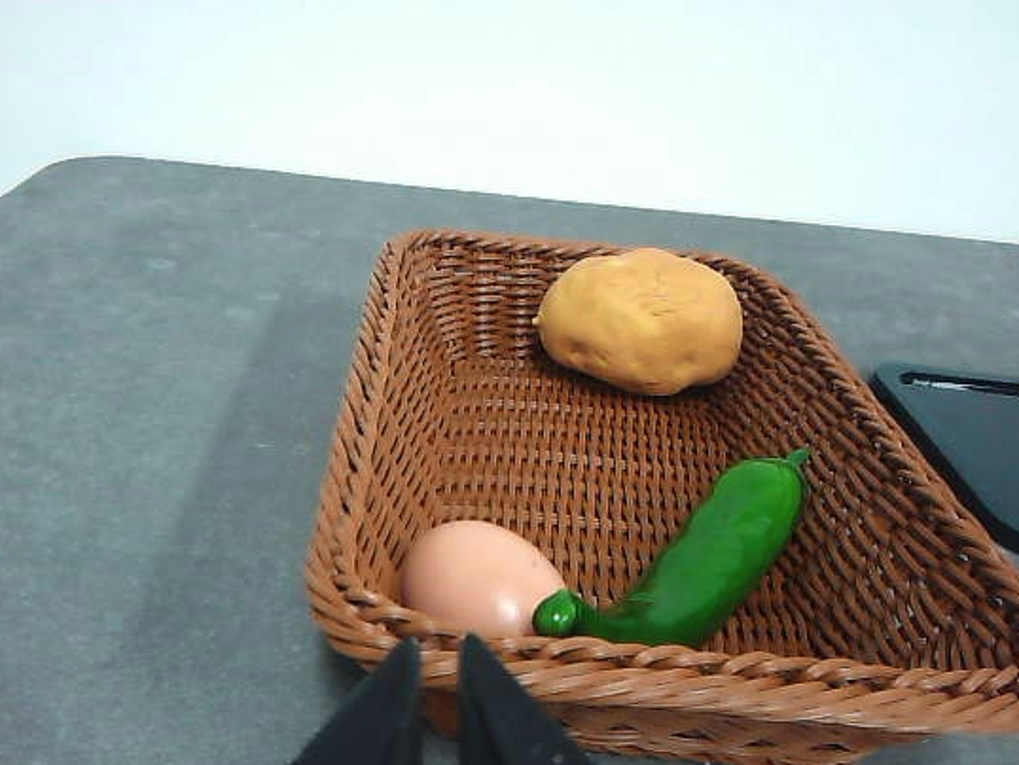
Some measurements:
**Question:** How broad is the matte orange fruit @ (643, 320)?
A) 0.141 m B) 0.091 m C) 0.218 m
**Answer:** B) 0.091 m

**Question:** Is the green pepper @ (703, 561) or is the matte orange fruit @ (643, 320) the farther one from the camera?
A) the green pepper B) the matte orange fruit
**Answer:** B) the matte orange fruit

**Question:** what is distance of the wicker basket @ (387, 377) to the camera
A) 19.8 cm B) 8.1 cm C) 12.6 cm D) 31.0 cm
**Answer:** D) 31.0 cm

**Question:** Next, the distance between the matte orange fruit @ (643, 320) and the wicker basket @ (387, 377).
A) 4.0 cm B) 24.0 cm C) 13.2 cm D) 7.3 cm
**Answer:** C) 13.2 cm

